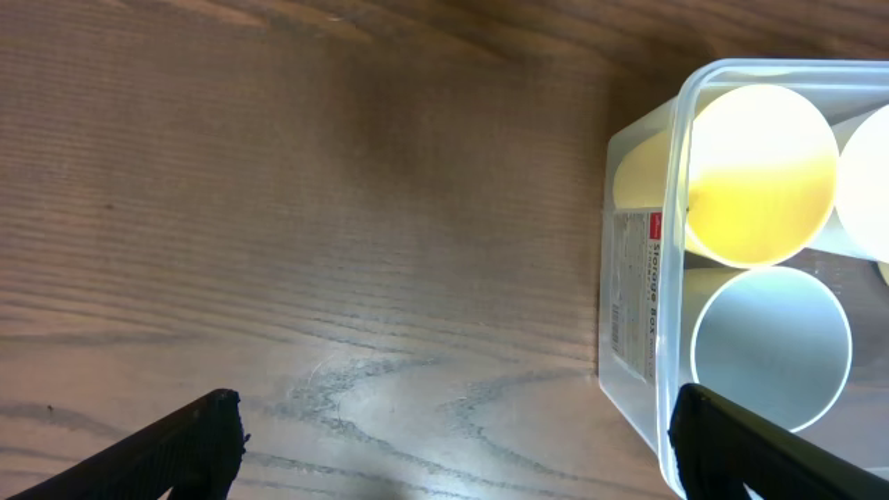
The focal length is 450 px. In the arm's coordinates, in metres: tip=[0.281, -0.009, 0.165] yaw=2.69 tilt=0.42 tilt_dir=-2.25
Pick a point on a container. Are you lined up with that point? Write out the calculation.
Container: at (843, 85)
Where the gripper would land: (417, 293)
Error right in the picture ≈ 0.177 m
Error up in the picture ≈ 0.102 m
Picture right, in the arm's axes = (cos(yaw), sin(yaw)) = (cos(2.69), sin(2.69)) = (-0.900, 0.436)
Picture up, in the arm's axes = (-sin(yaw), cos(yaw)) = (-0.436, -0.900)
Move = error right × picture right + error up × picture up = 0.177 × (-0.900, 0.436) + 0.102 × (-0.436, -0.900) = (-0.204, -0.015) m
Goal = tip + move = (0.281, -0.009) + (-0.204, -0.015) = (0.077, -0.024) m
Length of the move = √((-0.204)² + (-0.015)²) = 0.205 m
Lined up (within 0.02 m)? 0.205 ≥ 0.02, so no
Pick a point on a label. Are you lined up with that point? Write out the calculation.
Label: at (634, 249)
Where the gripper would land: (417, 293)
Error right in the picture ≈ 0.106 m
Error up in the picture ≈ 0.029 m
Picture right, in the arm's axes = (cos(yaw), sin(yaw)) = (cos(2.69), sin(2.69)) = (-0.900, 0.436)
Picture up, in the arm's axes = (-sin(yaw), cos(yaw)) = (-0.436, -0.900)
Move = error right × picture right + error up × picture up = 0.106 × (-0.900, 0.436) + 0.029 × (-0.436, -0.900) = (-0.108, 0.020) m
Goal = tip + move = (0.281, -0.009) + (-0.108, 0.020) = (0.173, 0.011) m
Length of the move = √((-0.108)² + 0.020²) = 0.110 m
Lined up (within 0.02 m)? 0.110 ≥ 0.02, so no
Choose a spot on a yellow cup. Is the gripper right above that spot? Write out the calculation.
Yellow cup: at (764, 154)
Where the gripper would land: (417, 293)
Error right in the picture ≈ 0.165 m
Error up in the picture ≈ 0.075 m
Picture right, in the arm's axes = (cos(yaw), sin(yaw)) = (cos(2.69), sin(2.69)) = (-0.900, 0.436)
Picture up, in the arm's axes = (-sin(yaw), cos(yaw)) = (-0.436, -0.900)
Move = error right × picture right + error up × picture up = 0.165 × (-0.900, 0.436) + 0.075 × (-0.436, -0.900) = (-0.181, 0.004) m
Goal = tip + move = (0.281, -0.009) + (-0.181, 0.004) = (0.100, -0.005) m
Length of the move = √((-0.181)² + 0.004²) = 0.181 m
Lined up (within 0.02 m)? 0.181 ≥ 0.02, so no
